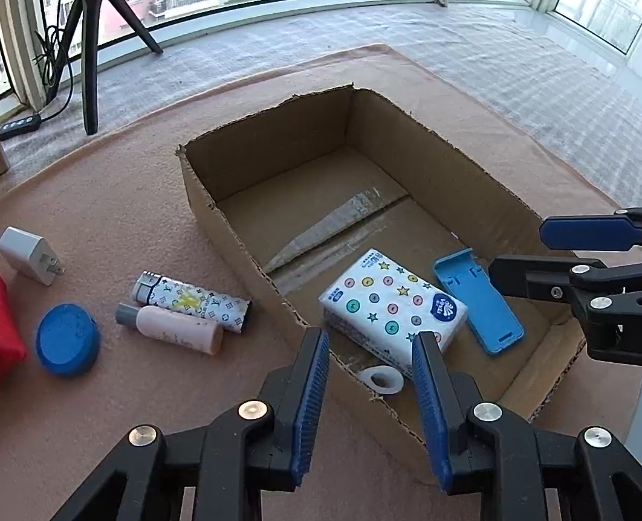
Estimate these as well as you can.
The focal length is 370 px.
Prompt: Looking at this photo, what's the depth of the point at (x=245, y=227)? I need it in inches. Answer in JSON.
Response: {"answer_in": 10.6}

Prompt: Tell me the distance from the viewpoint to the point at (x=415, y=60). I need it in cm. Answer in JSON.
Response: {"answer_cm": 49.4}

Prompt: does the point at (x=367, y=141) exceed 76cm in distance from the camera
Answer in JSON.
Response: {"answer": false}

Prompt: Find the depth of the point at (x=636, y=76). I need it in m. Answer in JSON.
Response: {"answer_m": 0.847}

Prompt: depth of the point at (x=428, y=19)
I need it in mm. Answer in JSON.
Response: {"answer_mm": 648}

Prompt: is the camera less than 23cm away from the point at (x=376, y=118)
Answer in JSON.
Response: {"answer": false}

